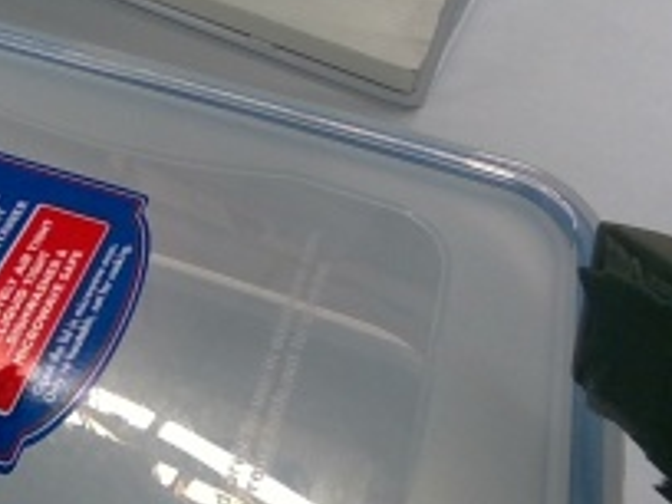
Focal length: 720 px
(1) does the camera sit more than 380 millimeters from point (597, 485)
Solution: No.
(2) does the camera sit more than 150 millimeters from point (640, 100)
Solution: Yes.
(3) does the camera sit more than 100 millimeters from point (367, 199)
Solution: Yes.
(4) does the camera sit more than 470 millimeters from point (205, 172)
Solution: No.
(5) does the camera sit more than 100 millimeters from point (604, 166)
Solution: Yes.
(6) does the camera sit more than 300 millimeters from point (495, 383)
Solution: No.
(7) How far away does point (604, 482) sit from the point where this was shot (millimeters)?
Solution: 192 millimeters.
